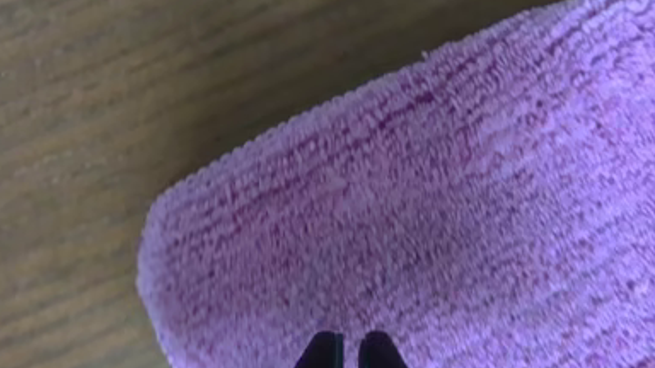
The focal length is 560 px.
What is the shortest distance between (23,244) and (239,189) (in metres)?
0.058

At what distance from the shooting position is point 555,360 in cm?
12.9

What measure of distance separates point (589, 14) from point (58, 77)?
13.2 centimetres

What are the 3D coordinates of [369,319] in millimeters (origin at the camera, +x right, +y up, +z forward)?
(10, -31, 129)

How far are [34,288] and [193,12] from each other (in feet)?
0.259

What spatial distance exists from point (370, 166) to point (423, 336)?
42mm

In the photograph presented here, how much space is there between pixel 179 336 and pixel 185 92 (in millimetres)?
59

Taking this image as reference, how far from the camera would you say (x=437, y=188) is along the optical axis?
130mm

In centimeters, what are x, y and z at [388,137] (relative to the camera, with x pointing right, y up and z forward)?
(1.4, 1.1, 12.9)

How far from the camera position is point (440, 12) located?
0.140 m

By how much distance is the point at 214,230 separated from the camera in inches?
4.98

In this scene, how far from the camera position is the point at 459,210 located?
0.130 meters

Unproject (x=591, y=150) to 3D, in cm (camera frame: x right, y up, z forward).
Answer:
(6.3, 0.8, 13.0)

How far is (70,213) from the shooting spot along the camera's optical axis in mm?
139

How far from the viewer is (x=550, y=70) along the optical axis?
12.8 cm

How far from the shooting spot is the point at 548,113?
0.423ft

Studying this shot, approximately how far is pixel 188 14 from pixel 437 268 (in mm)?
89

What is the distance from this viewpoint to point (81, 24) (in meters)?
0.141
